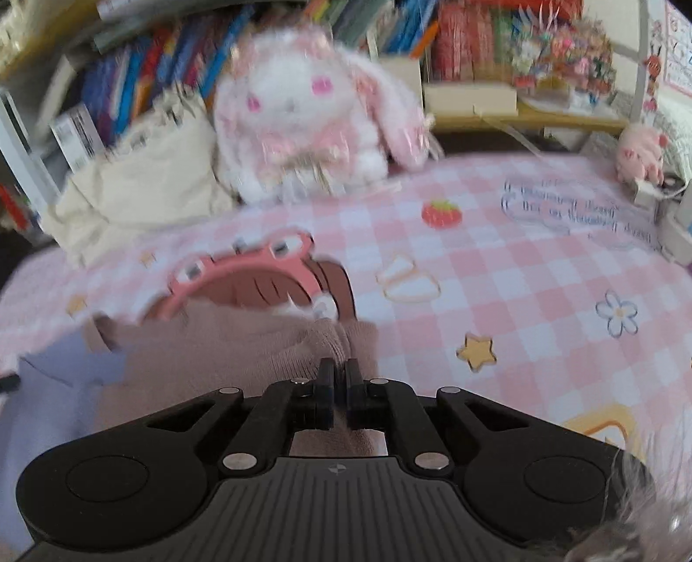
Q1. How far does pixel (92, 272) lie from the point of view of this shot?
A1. I'd estimate 12.7 in.

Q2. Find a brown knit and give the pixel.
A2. (241, 347)

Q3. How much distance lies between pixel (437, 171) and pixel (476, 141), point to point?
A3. Just about 3.4 in.

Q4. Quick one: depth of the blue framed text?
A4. Roughly 10.3 in.

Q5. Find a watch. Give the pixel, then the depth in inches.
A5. I don't see the watch anywhere in the frame.

